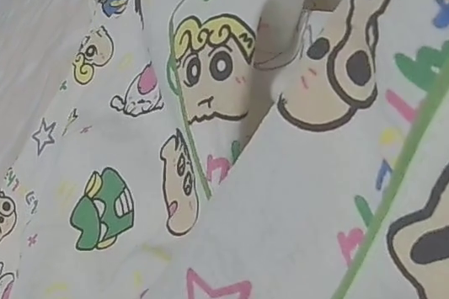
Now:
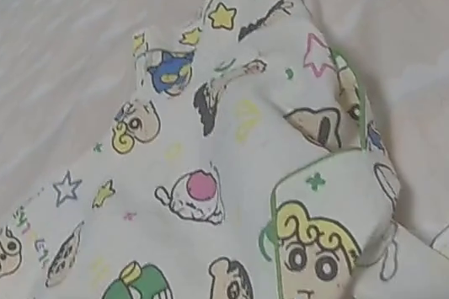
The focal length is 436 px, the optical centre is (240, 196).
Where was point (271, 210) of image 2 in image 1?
[170, 40]
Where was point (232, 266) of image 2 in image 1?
[177, 140]
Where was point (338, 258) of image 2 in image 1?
[230, 50]
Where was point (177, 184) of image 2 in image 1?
[129, 88]
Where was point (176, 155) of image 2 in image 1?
[128, 63]
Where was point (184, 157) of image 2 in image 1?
[134, 61]
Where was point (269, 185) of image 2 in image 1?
[169, 19]
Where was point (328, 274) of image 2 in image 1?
[224, 71]
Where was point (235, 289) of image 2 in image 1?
[182, 162]
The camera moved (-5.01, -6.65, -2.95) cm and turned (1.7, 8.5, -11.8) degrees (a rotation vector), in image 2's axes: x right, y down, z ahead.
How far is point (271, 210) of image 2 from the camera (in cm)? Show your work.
Match in image 1: (170, 40)
Lens distortion: too large to triangulate
Depth by eye ≈ 18.4 cm
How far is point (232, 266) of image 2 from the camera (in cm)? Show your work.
Match in image 1: (177, 140)
Lens distortion: small
Corrected for the turn = (177, 140) rotated by (-1.7, -8.5, 11.8) degrees = (122, 133)
Shift in y = 133 - 266 = -133 px
Pixels from centre = 133 - 196 = -63 px
Depth = (focal length × move down - pixels from centre × move ahead) / shift = (436 × (-6.65) - (-63) × (-2.95)) / (-133) = (-2899.4 - 185.85) / (-133) = -3085.25 / (-133) = 23.2 cm
